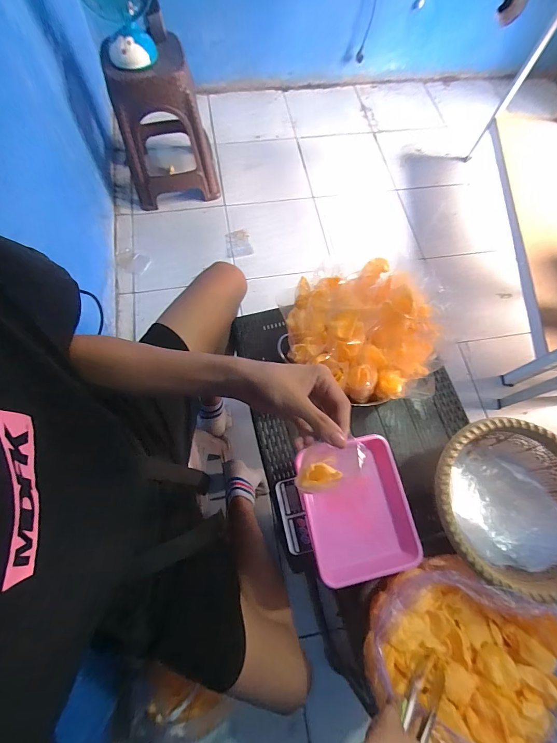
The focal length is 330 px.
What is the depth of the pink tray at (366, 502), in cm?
61.3
